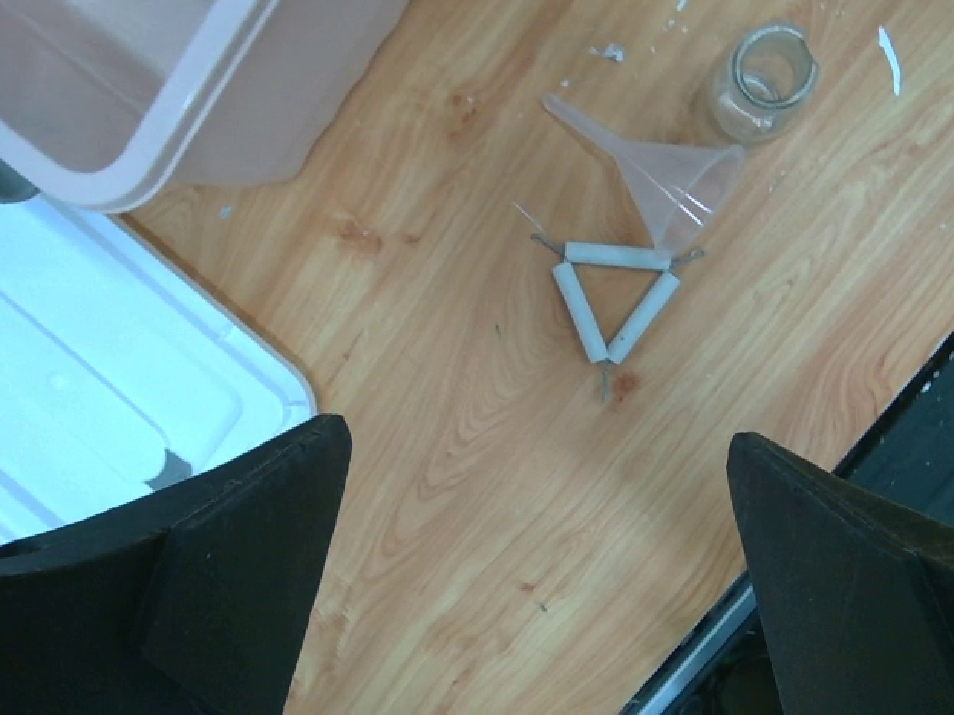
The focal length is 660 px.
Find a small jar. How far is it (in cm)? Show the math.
Location: (763, 78)
Edge pixels: (731, 53), (793, 116)
Apparent span = sqrt((793 - 731)^2 + (116 - 53)^2) = 88 px
Physical span: about 3.5 cm
Depth = focal length * physical span / apparent span = 660 * 3.5 / 88 = 26.2 cm
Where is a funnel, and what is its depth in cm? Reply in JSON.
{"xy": [682, 178], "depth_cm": 32.5}
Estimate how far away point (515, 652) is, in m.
0.387
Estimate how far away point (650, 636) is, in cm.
37.6
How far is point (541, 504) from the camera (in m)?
0.374
